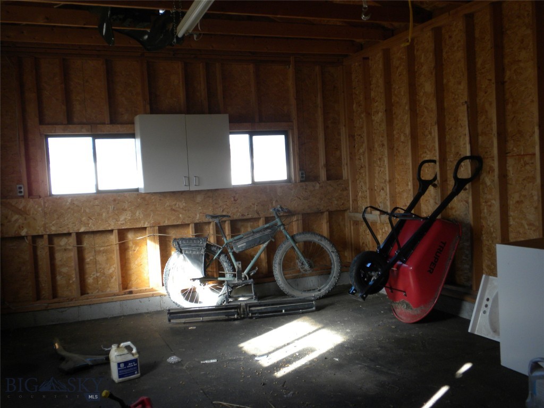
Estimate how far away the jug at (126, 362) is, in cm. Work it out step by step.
Endpoints: (125, 341), (125, 381)
Real size ≈ 27.1 cm
Size in the image = 381 - 341 = 40 px
Focal length ≈ 580 px
Distance = focal length × real size / size in the image = 580 × 27.1 / 40 = 392.9 cm
